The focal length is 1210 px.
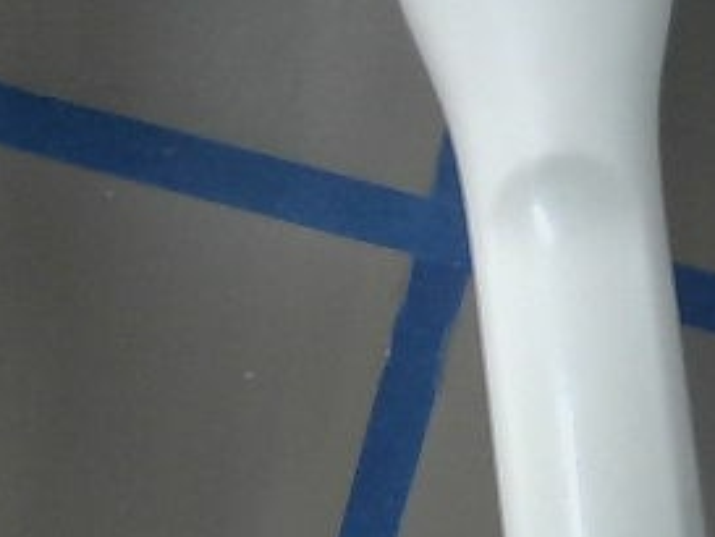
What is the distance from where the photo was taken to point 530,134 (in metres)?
0.14

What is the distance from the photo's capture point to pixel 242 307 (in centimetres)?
20.5

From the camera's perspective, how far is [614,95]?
134mm

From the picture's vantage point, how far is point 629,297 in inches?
5.29

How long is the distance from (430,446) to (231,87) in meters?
0.07

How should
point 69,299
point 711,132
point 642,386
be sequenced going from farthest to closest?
point 69,299, point 711,132, point 642,386

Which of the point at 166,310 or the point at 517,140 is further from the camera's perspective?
the point at 166,310

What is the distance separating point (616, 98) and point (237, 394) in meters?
0.10

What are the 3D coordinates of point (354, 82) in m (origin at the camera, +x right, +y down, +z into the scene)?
(0.000, -0.029, 0.193)

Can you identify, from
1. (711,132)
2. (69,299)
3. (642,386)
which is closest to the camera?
(642,386)

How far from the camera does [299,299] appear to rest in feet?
0.67

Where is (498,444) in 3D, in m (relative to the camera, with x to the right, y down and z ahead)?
(0.017, 0.021, 0.142)

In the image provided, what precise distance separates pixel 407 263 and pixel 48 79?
6.2 cm

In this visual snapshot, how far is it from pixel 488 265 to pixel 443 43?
0.03m

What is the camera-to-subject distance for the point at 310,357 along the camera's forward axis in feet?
0.67

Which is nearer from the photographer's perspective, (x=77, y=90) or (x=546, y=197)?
(x=546, y=197)

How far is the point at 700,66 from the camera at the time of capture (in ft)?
0.61

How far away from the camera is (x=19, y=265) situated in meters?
0.21

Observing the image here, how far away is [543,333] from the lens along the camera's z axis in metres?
0.14

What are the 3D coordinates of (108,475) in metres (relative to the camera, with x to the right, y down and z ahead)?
(-0.042, 0.035, 0.215)

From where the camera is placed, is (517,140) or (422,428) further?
(422,428)

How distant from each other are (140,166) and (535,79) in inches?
3.37
